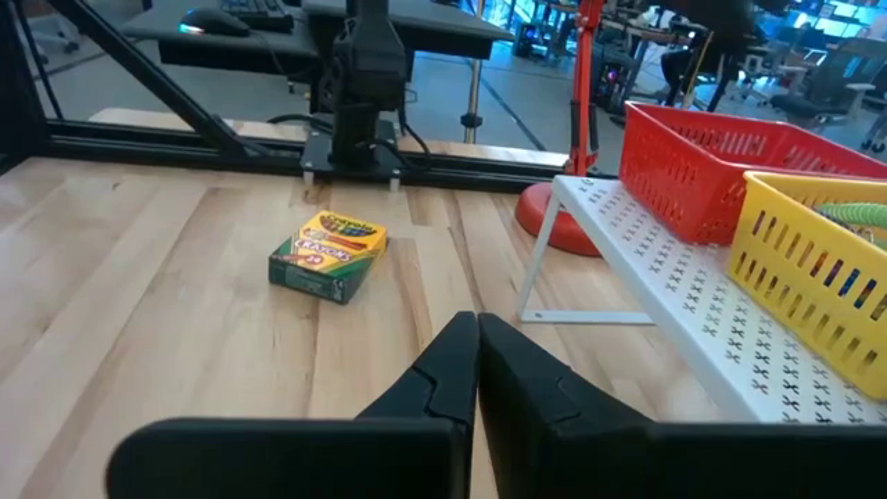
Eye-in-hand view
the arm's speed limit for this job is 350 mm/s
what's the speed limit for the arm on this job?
350 mm/s
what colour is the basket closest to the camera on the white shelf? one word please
yellow
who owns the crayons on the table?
can't tell from the photo
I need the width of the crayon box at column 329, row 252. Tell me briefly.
About 0.079m, judging by the image.
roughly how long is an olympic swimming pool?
an olympic swimming pool is 50 metres long.
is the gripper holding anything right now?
no, nothing
